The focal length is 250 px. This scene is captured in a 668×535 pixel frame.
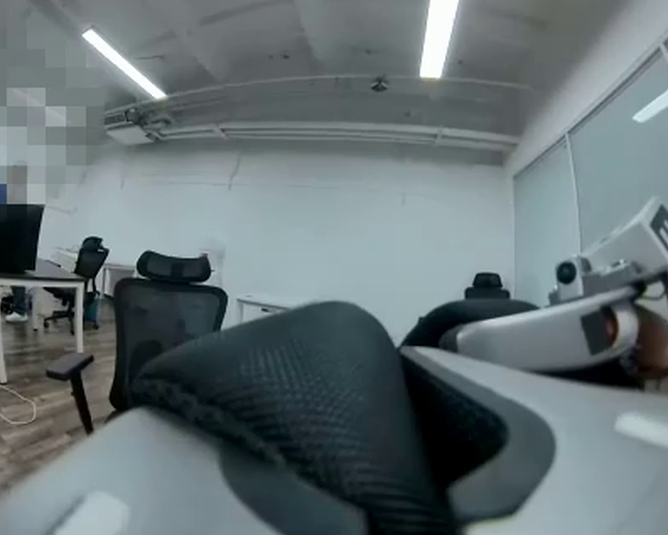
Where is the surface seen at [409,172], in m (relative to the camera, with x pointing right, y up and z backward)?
(0.968, 1.225, -3.050)

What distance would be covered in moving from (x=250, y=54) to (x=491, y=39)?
308.2cm

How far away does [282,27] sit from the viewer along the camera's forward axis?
7.317 ft

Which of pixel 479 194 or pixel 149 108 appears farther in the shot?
pixel 149 108

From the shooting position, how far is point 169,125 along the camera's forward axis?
3332mm

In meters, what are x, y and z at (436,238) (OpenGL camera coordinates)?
(1.249, 0.332, -2.946)

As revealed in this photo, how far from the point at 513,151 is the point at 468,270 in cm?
162.2

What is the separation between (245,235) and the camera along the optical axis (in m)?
3.460

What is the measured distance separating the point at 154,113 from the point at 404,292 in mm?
4695

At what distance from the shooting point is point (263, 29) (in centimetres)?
226.5

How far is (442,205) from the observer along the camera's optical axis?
2941 mm

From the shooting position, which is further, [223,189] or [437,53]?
[223,189]

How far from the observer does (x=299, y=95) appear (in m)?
3.125

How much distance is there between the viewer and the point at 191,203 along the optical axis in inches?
144.96

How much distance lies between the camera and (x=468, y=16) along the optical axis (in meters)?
1.532

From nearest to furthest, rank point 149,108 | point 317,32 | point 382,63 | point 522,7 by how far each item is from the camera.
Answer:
point 522,7, point 317,32, point 382,63, point 149,108

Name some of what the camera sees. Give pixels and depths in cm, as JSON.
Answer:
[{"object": "small chair", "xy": [164, 319], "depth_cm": 114.2}]

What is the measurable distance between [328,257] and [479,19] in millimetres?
3219
